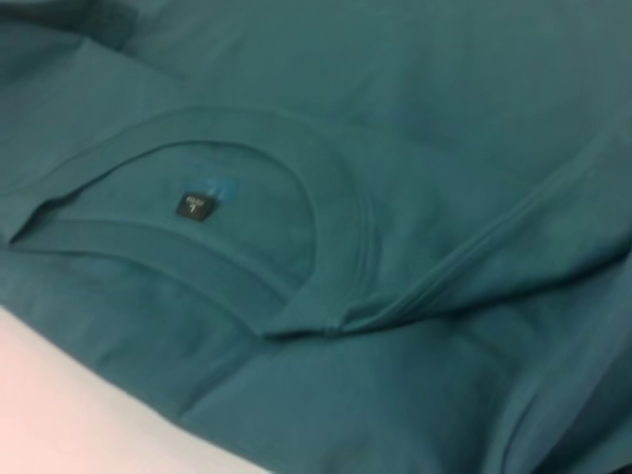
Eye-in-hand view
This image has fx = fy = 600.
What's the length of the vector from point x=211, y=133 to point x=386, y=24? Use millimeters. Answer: 124 millimeters
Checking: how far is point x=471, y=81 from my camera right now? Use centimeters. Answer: 31.7 centimeters
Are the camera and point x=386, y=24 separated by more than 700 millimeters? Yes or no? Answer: no
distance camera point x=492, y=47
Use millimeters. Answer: 329 millimeters
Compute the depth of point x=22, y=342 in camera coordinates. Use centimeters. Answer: 27.3 centimeters
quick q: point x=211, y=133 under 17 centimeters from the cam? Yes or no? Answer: no
